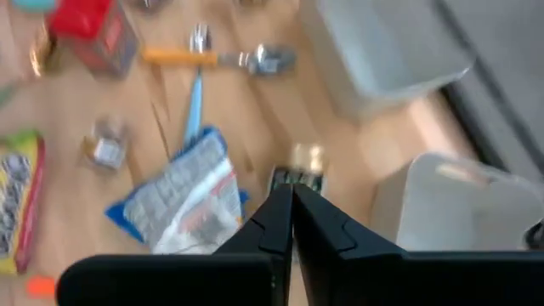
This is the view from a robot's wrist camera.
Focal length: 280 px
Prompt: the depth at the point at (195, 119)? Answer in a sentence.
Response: The camera is separated from the point at (195, 119) by 319 mm.

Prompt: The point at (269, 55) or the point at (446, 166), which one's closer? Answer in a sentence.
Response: Comparing the point at (446, 166) with the point at (269, 55), the nearer to the camera is the point at (446, 166).

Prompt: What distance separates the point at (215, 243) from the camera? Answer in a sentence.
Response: From where the picture was taken, the point at (215, 243) is about 249 mm away.

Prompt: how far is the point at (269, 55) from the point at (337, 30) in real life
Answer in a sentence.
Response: The direct distance between the point at (337, 30) and the point at (269, 55) works out to 114 mm.

